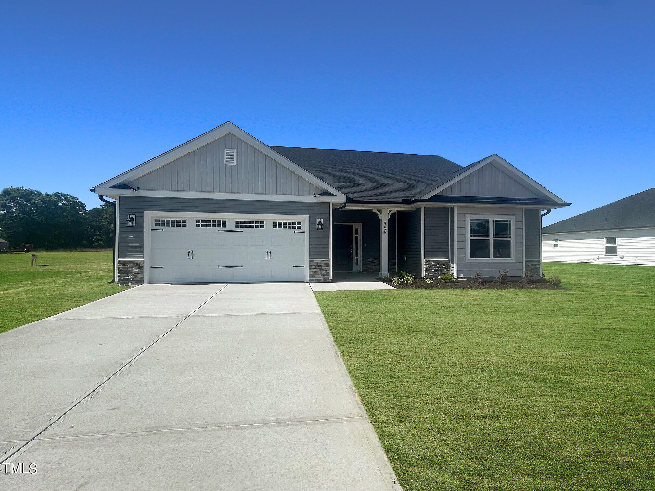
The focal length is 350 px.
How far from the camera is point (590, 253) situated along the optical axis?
27.6 m

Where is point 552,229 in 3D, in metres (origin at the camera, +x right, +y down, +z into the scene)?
(20.88, -1.52, 32.41)

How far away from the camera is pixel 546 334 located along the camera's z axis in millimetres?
5676

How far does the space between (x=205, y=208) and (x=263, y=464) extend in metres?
11.1

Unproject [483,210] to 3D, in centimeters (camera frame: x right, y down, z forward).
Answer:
(603, -136, 1354)

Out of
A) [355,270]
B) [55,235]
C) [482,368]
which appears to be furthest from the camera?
[55,235]

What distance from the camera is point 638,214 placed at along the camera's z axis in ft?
81.5

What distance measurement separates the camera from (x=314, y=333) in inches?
227

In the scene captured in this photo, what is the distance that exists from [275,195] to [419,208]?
18.6 ft

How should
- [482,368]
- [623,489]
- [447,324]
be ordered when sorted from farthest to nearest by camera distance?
[447,324] → [482,368] → [623,489]

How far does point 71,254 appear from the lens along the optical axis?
42844 millimetres

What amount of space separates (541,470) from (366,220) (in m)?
14.3

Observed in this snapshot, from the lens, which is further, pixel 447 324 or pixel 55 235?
pixel 55 235

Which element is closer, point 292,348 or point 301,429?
point 301,429

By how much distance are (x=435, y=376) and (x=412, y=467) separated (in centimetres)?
170

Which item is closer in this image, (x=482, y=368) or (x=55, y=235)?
(x=482, y=368)

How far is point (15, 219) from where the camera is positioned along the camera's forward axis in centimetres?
5719

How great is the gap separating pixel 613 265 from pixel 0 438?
32036mm

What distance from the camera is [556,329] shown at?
601cm

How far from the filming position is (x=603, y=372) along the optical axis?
3949mm

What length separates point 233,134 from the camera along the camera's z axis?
12.5 m

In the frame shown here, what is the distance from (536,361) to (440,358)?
1162mm

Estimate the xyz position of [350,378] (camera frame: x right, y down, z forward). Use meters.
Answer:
(0.25, 1.45, 3.81)
